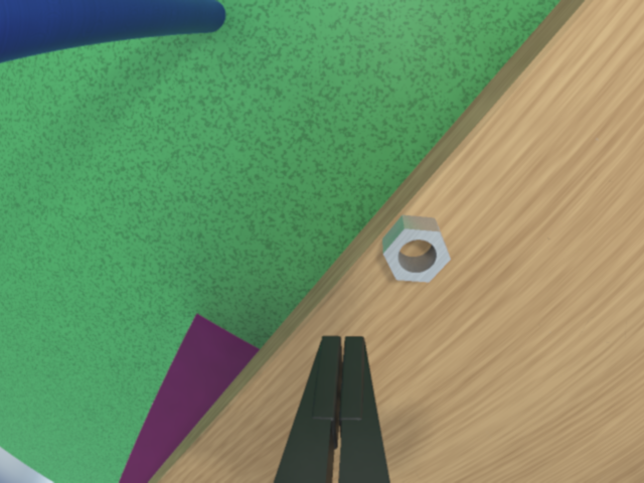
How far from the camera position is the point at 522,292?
18.8cm

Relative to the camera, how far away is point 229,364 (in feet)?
4.32

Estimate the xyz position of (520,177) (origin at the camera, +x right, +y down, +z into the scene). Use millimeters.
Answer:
(86, -28, 159)

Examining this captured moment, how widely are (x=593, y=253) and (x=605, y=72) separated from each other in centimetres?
9.1

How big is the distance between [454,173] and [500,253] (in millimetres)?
48

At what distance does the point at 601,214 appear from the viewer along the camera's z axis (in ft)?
0.53

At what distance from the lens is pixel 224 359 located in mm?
1320

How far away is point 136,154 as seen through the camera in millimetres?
1119

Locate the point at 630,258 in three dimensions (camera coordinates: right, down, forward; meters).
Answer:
(0.165, 0.009, 0.171)

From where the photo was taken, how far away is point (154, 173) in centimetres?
114.4

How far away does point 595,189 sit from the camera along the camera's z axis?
0.512 feet

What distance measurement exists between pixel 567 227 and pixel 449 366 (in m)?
0.10

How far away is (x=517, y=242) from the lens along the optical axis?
17.4 cm

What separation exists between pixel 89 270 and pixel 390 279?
1.50 m

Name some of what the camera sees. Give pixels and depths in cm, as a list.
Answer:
- nut [420, 263]: 17.8 cm
